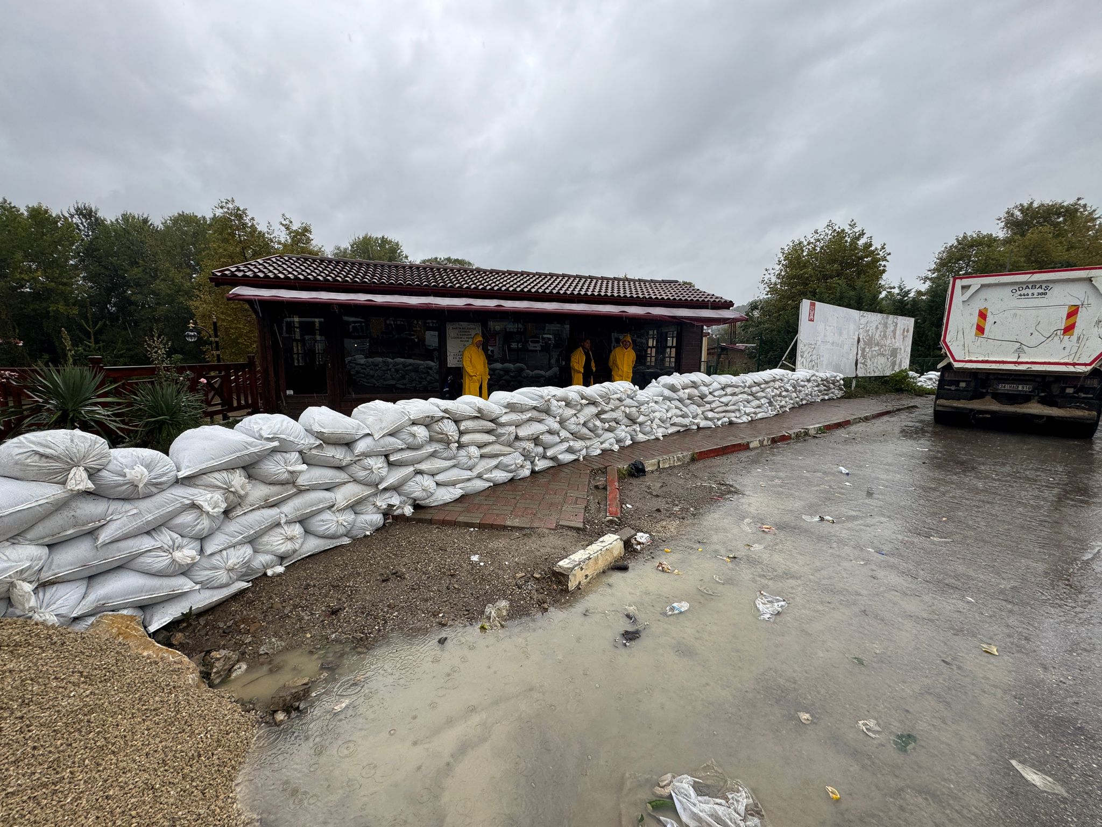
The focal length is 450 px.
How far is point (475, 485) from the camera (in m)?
4.121
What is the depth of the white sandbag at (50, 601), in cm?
197.7
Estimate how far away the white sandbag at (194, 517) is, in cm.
245.1
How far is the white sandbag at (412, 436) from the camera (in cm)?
362.7
